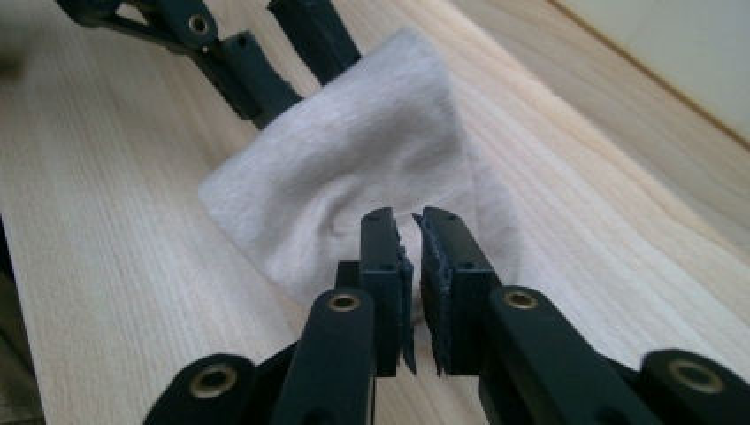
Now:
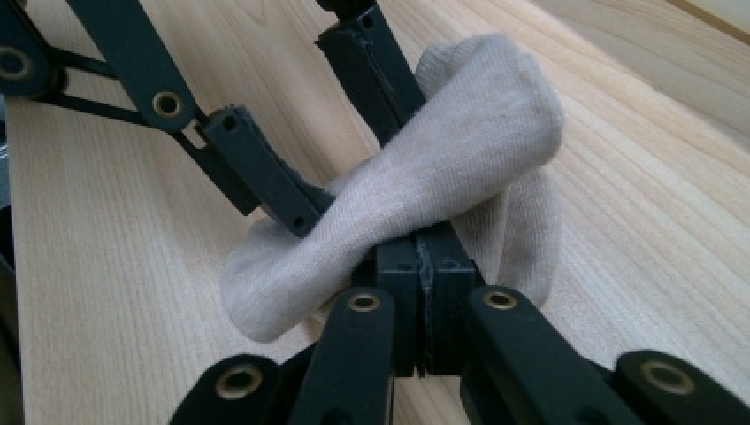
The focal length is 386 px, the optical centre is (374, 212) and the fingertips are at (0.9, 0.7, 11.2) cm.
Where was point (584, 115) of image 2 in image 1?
[498, 114]
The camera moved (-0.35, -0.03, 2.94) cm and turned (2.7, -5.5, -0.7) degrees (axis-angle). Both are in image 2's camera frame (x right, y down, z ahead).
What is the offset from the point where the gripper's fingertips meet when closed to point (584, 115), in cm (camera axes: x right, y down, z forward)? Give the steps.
Same point in image 1: (498, 114)
Lens distortion: small
With the camera's turn undone = (498, 114) rotated by (-2.7, 5.5, 0.7) degrees = (540, 132)
Parallax in x = 540 - 584 = -44 px
Pixels from centre = 540 - 374 = 166 px
Depth = (focal length * move right - pixels from centre * move ahead) / parallax = (386 * (-0.35) - 166 * 2.94) / (-44) = (-135.1 - 488.04) / (-44) = -623.14 / (-44) = 14.2 cm
Right of the camera = (x - centre x) * depth / focal length = (584 - 374) * 14.2 / 386 = 7.7 cm
Down from the camera = (y - centre y) * depth / focal length = (115 - 212) * 14.2 / 386 = -3.6 cm
From the fingertips = (right, down, depth) - fingertips = (7.7, -3.6, 14.2) - (0.9, 0.7, 11.2) = (6.8, -4.3, 3.0) cm
Between the fingers? no
